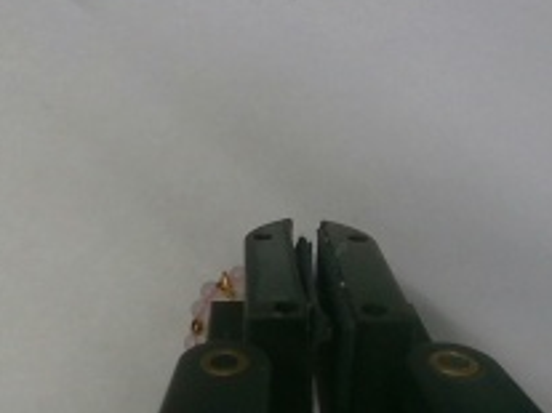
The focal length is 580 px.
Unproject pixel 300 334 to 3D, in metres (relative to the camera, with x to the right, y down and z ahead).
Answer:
(0.003, 0.017, 0.076)

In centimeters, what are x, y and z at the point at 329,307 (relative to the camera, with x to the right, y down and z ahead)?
(0.8, 1.5, 8.5)

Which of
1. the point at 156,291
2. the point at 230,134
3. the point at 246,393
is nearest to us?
the point at 246,393

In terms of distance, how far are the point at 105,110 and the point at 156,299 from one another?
56 millimetres

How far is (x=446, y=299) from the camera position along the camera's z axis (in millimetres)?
127

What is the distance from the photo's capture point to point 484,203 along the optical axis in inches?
5.47

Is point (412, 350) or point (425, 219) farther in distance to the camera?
point (425, 219)

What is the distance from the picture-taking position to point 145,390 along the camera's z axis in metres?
0.118

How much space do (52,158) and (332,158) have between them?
0.071 meters

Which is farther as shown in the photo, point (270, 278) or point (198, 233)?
point (198, 233)

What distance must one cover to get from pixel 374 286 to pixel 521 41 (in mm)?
112

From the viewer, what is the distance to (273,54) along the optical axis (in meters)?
0.161

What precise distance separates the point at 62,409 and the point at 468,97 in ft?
0.404

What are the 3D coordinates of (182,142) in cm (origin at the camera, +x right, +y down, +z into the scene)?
(-2.4, -1.6, 14.8)

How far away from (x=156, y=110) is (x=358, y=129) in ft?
0.173

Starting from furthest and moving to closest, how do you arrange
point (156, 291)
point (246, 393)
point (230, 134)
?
1. point (230, 134)
2. point (156, 291)
3. point (246, 393)

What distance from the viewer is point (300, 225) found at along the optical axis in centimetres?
13.6

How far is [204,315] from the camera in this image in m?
0.121

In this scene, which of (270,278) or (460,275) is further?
(460,275)

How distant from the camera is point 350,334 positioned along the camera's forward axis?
74 mm

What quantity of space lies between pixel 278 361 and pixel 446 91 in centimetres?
10.3

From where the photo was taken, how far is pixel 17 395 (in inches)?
4.60

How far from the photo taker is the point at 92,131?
0.149 meters
